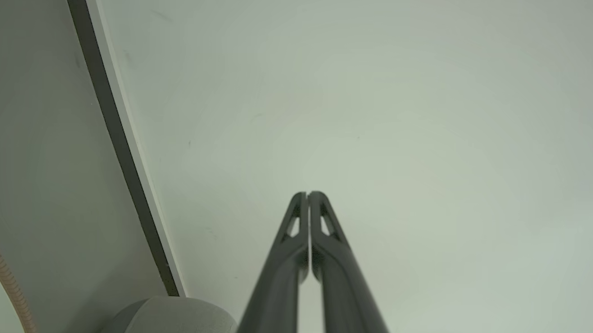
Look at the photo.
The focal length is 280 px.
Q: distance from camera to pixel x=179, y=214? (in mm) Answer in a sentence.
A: Seen from the camera, pixel x=179, y=214 lies at a depth of 773mm.
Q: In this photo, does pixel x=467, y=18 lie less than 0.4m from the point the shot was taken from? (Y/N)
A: N.
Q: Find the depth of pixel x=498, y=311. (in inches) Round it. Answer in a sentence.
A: The z-distance from the camera to pixel x=498, y=311 is 35in.
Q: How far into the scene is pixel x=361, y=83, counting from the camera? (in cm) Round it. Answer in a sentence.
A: Relative to the camera, pixel x=361, y=83 sits at a depth of 59cm.
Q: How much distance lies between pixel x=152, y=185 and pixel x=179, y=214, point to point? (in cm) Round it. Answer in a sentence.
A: The distance of pixel x=152, y=185 from pixel x=179, y=214 is about 11cm.
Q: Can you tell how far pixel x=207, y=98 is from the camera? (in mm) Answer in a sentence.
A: In camera coordinates, pixel x=207, y=98 has a depth of 625mm.
